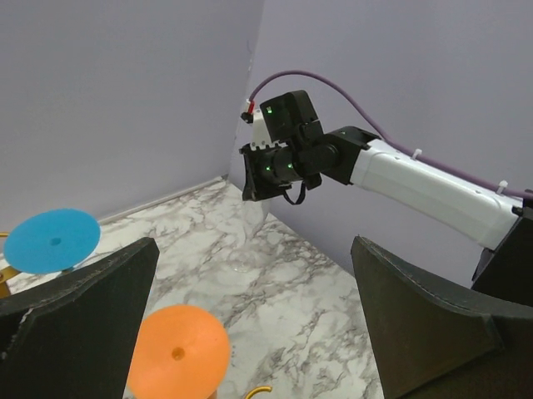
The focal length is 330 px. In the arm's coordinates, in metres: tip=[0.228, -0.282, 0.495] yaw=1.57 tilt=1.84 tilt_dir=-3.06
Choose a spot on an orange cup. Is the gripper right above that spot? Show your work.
Orange cup: at (180, 361)
Going straight down, the gripper lands at: (207, 391)
Offset right in the picture ≈ -0.024 m
Offset up in the picture ≈ 0.019 m
Picture right, in the arm's axes = (cos(yaw), sin(yaw)) = (cos(1.57), sin(1.57)) = (0.001, 1.000)
Picture up, in the arm's axes = (-sin(yaw), cos(yaw)) = (-1.000, 0.001)
Move = offset right × picture right + offset up × picture up = -0.024 × (0.001, 1.000) + 0.019 × (-1.000, 0.001) = (-0.019, -0.024) m
New position = tip + move = (0.228, -0.282) + (-0.019, -0.024) = (0.209, -0.306) m
Distance to move = √((-0.019)² + (-0.024)²) = 0.031 m
Lined up (within 0.02 m)? 0.031 ≥ 0.02, so no
